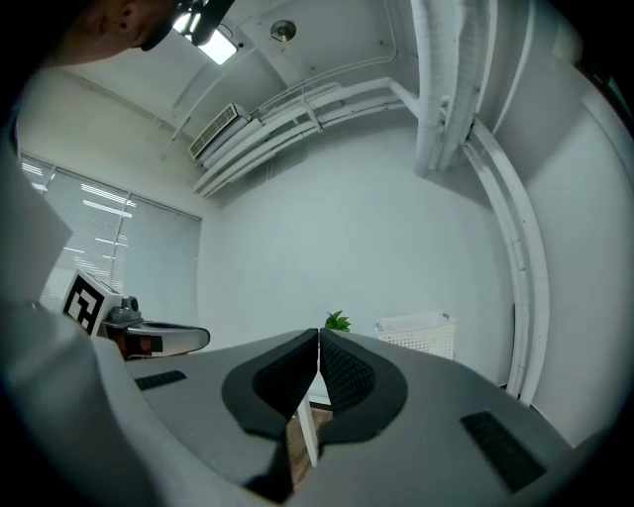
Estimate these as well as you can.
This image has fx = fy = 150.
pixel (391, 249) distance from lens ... 3.5 feet.
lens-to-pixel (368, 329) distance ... 3.4 feet.
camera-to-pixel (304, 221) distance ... 4.7 feet.
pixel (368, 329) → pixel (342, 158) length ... 5.3 feet.
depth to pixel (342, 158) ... 4.6 feet.
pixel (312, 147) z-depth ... 5.3 feet.
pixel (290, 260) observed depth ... 4.7 feet.
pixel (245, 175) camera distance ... 6.8 feet.
